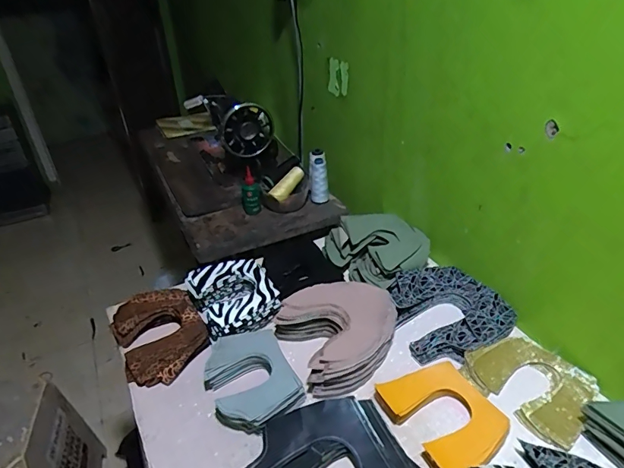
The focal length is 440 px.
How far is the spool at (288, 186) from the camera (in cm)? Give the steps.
Edges: (302, 169), (274, 198)
Actual size ≈ 10.0 cm
Size in pixels = √((302 - 274)² + (198 - 169)²) = 40 px
Distance = focal length × actual size / size in pixels = 440 × 10.0 / 40 = 110.0 cm
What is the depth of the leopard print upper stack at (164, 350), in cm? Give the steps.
Edges: (138, 293), (168, 385)
Actual size ≈ 16.4 cm
Size in pixels = √((168 - 138)² + (385 - 293)²) = 97 px
Distance = focal length × actual size / size in pixels = 440 × 16.4 / 97 = 74.4 cm
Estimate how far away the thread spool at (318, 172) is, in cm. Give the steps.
Edges: (316, 148), (320, 204)
Actual size ≈ 14.2 cm
Size in pixels = √((320 - 316)² + (204 - 148)²) = 56 px
Distance = focal length × actual size / size in pixels = 440 × 14.2 / 56 = 111.6 cm
